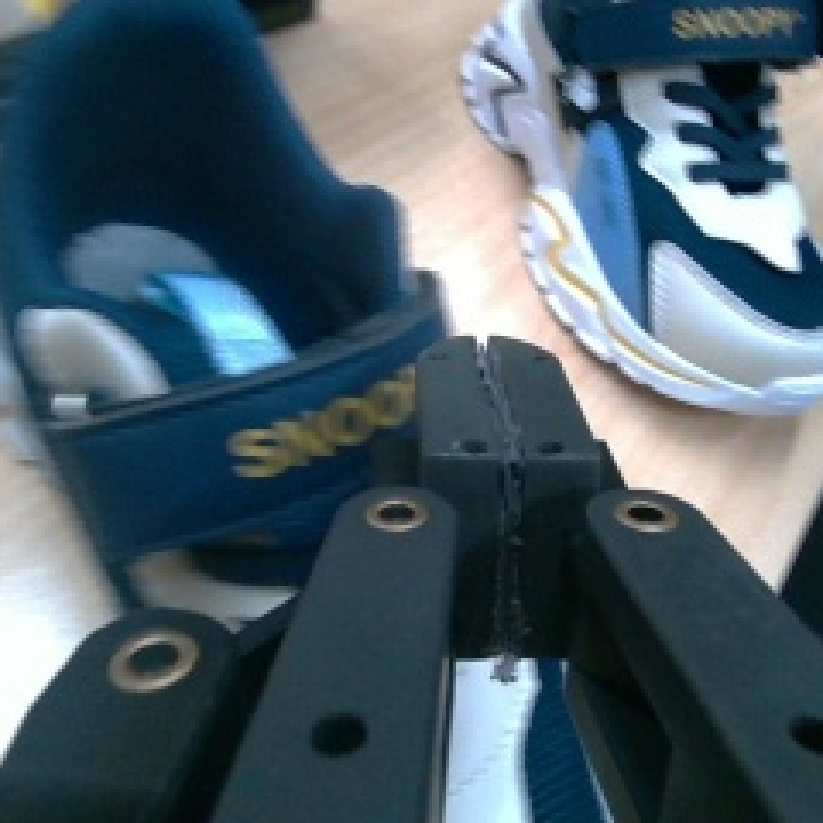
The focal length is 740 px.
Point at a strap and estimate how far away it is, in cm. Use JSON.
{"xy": [656, 32], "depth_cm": 23.1}
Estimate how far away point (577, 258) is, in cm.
25.5
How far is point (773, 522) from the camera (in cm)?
24.2
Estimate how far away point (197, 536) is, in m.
0.103
